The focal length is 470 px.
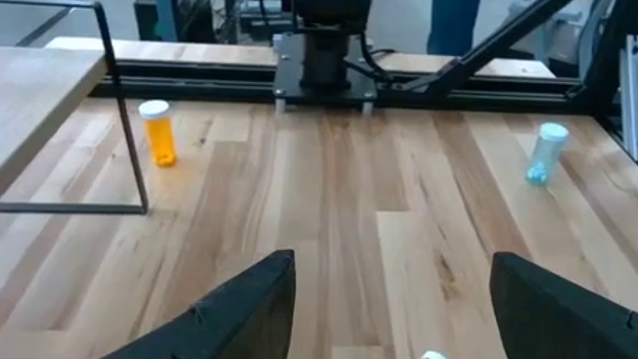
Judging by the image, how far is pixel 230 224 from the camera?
1.371ft

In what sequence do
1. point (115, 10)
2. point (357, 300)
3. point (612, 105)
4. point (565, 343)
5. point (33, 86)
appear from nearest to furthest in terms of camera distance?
1. point (565, 343)
2. point (33, 86)
3. point (357, 300)
4. point (612, 105)
5. point (115, 10)

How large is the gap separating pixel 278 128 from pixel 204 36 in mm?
1870

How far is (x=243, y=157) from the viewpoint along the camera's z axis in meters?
0.50

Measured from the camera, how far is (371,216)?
1.414 ft

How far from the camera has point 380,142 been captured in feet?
1.75

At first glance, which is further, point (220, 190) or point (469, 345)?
point (220, 190)

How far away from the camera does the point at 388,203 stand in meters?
0.45

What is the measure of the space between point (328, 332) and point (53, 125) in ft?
0.71

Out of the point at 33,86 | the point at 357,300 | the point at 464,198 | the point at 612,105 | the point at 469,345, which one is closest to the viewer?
the point at 33,86

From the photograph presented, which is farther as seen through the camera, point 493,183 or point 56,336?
point 493,183

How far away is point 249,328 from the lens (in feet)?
0.24

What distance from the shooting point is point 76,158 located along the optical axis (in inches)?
19.34

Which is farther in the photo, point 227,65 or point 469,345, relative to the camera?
point 227,65

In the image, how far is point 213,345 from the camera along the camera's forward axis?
6.3cm

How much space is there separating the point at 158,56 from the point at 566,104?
561 mm

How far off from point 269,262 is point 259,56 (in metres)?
0.61

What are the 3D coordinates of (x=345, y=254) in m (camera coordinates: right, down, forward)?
(0.023, 0.064, 0.391)

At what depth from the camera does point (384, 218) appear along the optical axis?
0.43 meters

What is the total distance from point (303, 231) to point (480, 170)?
214mm

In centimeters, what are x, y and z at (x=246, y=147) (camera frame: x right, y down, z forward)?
(-7.8, -3.5, 51.8)

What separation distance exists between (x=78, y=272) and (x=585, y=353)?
1.250 feet

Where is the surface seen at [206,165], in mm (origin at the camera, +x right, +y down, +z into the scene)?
(-114, -14, 488)
